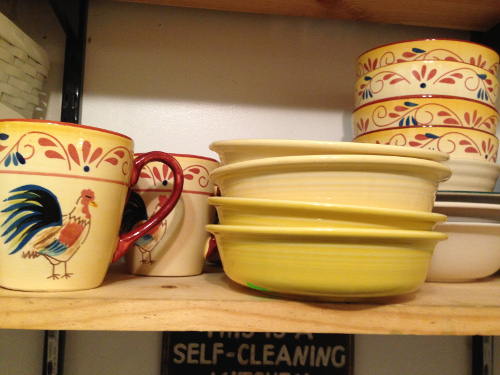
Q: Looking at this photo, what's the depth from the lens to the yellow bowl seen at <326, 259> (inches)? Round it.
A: 15 in
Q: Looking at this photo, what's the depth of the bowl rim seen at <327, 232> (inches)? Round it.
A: 15 in
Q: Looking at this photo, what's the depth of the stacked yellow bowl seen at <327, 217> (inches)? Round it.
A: 15 in
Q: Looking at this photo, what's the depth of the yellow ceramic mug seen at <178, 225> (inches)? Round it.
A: 20 in
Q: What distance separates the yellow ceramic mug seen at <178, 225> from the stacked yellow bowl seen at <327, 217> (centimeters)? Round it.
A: 16 cm
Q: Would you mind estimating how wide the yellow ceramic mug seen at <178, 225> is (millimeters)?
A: 79 mm
